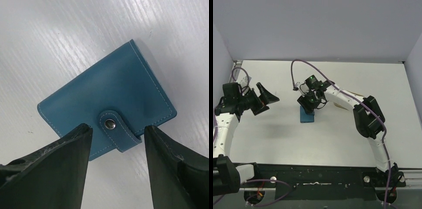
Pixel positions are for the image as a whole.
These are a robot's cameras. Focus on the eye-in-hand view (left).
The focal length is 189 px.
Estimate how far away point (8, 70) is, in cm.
18.0
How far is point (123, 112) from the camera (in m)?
0.163
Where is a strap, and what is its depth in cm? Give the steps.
Location: (122, 133)
Opposite edges: (101, 113), (132, 147)
Span in pixels = √((132 - 101)² + (147 - 113)²) = 46 px
True span ≈ 4.3 cm
Depth = focal length × true span / span in pixels = 189 × 4.3 / 46 = 17.7 cm
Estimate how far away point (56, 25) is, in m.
0.161
